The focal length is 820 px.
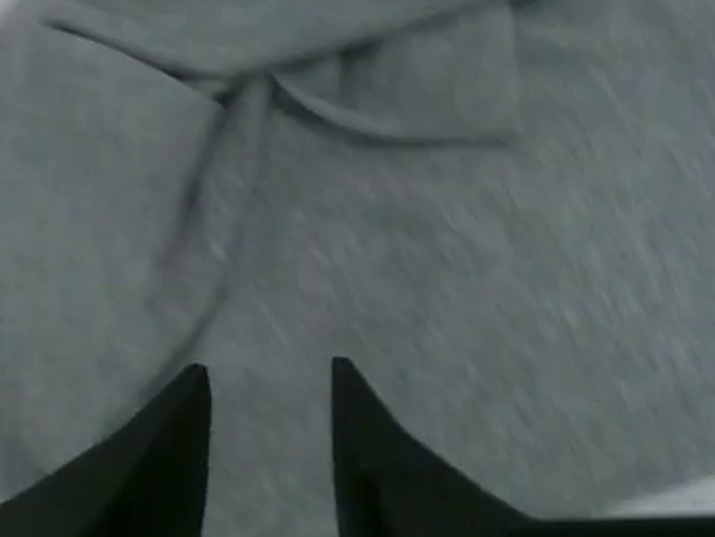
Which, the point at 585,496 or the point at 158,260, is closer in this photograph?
the point at 585,496

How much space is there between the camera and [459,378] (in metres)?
0.245

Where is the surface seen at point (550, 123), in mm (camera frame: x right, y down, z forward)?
(57, -43, 248)

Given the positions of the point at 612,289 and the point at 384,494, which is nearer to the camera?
the point at 384,494

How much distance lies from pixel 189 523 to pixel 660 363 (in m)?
0.164

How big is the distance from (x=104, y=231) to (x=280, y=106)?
7.3cm

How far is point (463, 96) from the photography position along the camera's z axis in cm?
24.3

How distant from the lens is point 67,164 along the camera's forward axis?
0.270m

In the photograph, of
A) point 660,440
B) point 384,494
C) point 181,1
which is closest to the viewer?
point 384,494

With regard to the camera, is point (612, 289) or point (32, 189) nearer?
point (612, 289)

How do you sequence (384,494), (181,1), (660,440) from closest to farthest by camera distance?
(384,494), (660,440), (181,1)

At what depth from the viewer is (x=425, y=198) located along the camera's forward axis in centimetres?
25.2

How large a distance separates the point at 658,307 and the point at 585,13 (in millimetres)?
90

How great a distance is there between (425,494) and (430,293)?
0.164m

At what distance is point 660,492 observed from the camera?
0.232m

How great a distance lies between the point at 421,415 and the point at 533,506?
0.133ft

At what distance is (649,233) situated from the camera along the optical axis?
0.240 metres

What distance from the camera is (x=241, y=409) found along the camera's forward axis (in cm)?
25.5

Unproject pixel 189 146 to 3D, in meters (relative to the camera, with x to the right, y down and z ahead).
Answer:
(-0.052, -0.038, 0.250)

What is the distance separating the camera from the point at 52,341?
0.879 ft

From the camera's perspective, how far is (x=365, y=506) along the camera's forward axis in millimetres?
85

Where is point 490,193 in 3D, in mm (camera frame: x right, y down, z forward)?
(39, -22, 249)

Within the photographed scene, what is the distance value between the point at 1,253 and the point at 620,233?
0.203 metres
